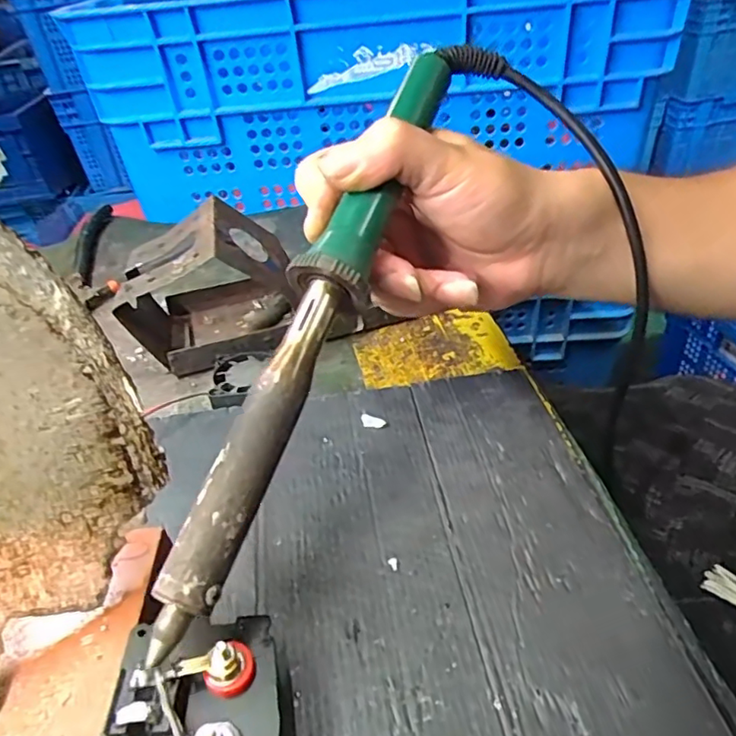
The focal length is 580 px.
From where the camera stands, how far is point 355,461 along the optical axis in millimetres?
283

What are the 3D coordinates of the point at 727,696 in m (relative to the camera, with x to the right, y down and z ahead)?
(0.118, 0.108, 0.192)

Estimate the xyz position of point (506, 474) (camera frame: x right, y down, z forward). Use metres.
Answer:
(0.064, 0.049, 0.267)

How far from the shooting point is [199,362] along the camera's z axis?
351 mm

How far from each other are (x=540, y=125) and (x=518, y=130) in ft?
0.077

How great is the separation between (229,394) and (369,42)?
0.376m

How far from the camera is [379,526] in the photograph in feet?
0.828

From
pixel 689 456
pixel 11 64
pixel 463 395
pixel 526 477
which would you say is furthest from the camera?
pixel 11 64

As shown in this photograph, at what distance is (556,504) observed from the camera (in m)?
0.253

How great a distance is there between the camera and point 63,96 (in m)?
1.566

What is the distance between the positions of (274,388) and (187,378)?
0.170 meters

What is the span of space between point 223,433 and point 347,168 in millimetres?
155

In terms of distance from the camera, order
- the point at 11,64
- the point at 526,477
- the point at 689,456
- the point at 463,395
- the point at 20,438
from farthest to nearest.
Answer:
1. the point at 11,64
2. the point at 689,456
3. the point at 463,395
4. the point at 526,477
5. the point at 20,438

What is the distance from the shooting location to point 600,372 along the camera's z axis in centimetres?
77.5

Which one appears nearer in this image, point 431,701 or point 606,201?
point 431,701

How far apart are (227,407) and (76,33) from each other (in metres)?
0.422

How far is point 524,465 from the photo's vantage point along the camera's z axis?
0.269 m

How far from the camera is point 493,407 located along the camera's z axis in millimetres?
302

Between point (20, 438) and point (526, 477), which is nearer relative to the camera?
point (20, 438)

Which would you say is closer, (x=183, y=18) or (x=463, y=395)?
(x=463, y=395)

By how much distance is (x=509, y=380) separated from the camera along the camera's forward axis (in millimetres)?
318

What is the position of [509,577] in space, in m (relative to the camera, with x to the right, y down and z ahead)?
(0.055, 0.082, 0.228)
